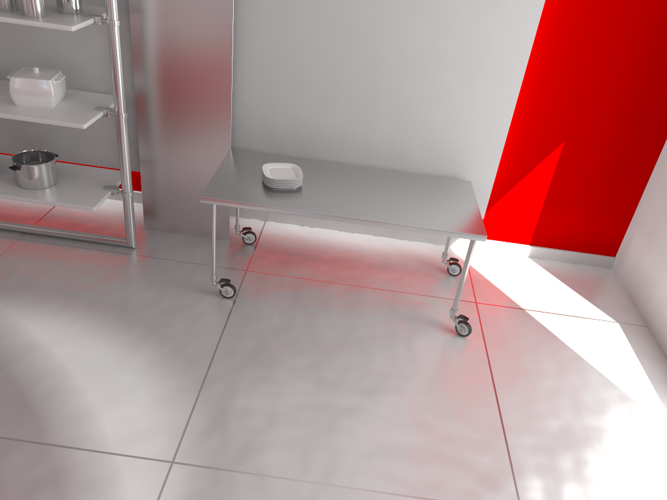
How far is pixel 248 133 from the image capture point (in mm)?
3687

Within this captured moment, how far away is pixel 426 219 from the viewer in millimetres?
3161

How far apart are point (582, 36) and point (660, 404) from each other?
218 cm

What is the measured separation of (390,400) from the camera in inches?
115

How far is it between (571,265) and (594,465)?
1.88 metres

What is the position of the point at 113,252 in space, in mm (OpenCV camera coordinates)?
(-1430, 15, 3757)

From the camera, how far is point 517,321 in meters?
3.61

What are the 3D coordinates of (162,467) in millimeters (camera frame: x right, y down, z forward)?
(-723, 921, 2441)

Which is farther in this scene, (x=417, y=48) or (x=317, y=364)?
(x=417, y=48)

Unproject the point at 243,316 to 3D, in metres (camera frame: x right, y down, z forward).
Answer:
(-0.52, 0.39, 3.35)

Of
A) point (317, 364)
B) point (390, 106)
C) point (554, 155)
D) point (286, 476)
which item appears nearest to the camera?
point (286, 476)

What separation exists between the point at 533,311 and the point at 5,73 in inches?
144

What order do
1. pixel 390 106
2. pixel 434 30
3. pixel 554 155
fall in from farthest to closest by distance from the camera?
1. pixel 554 155
2. pixel 390 106
3. pixel 434 30

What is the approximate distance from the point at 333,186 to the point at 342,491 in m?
1.68

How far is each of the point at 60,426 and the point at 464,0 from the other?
2959mm

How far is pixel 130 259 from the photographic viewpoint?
12.2 feet

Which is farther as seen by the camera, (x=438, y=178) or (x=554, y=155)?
(x=554, y=155)

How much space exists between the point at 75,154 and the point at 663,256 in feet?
12.7

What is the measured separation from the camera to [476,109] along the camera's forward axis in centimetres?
349

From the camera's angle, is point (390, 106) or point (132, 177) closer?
point (390, 106)

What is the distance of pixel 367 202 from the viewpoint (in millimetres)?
3250

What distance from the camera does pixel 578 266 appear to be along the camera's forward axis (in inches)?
168

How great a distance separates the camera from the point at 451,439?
2.74 metres
